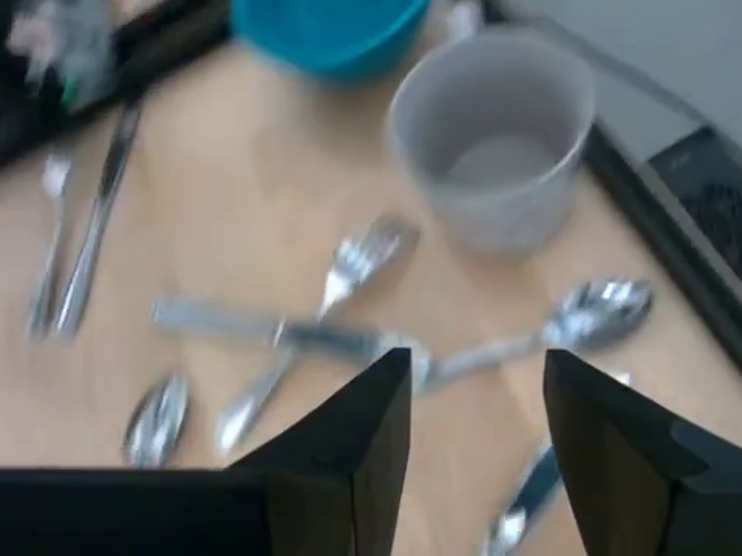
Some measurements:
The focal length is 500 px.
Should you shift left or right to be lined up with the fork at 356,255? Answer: Left
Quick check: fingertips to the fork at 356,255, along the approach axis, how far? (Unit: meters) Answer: 0.214 m
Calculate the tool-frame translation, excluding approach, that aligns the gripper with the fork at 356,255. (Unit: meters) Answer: 0.061 m to the left and 0.043 m down
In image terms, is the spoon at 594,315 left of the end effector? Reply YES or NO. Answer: NO
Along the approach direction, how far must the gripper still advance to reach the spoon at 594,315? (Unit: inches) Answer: 6.3 in
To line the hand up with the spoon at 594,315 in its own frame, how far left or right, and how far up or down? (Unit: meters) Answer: 0.079 m to the right and 0.061 m down
